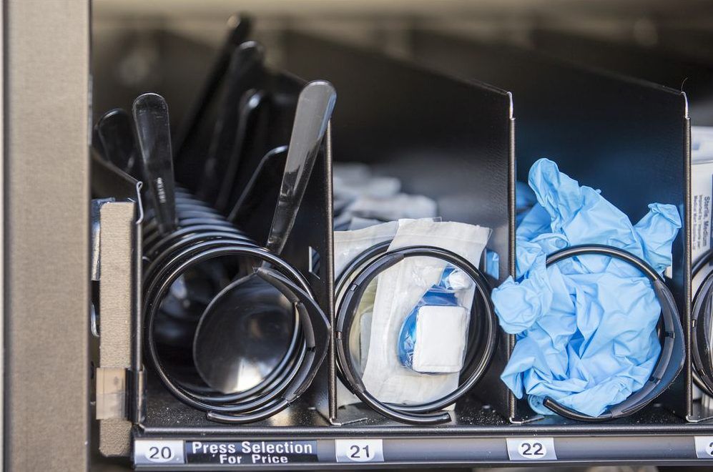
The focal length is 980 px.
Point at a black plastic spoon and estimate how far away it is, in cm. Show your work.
Location: (251, 291)
Edge pixels: (223, 392), (326, 83)
Apparent size = √((326 - 223)² + (392 - 83)²) = 326 px
Real size ≈ 13.6 cm
Distance = focal length · real size / apparent size = 980 · 13.6 / 326 = 40.9 cm
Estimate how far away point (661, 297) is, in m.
0.378
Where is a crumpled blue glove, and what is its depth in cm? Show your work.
Location: (582, 298)
Edge pixels: (576, 407), (588, 189)
Apparent size = √((588 - 576)² + (407 - 189)²) = 218 px
Real size ≈ 8.5 cm
Distance = focal length · real size / apparent size = 980 · 8.5 / 218 = 38.2 cm
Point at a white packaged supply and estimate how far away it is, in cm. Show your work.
Location: (404, 301)
Edge pixels: (387, 401), (440, 222)
Apparent size = √((440 - 387)² + (401 - 222)²) = 187 px
Real size ≈ 7.3 cm
Distance = focal length · real size / apparent size = 980 · 7.3 / 187 = 38.3 cm
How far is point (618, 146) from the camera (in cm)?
43.1
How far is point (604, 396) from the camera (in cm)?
37.2
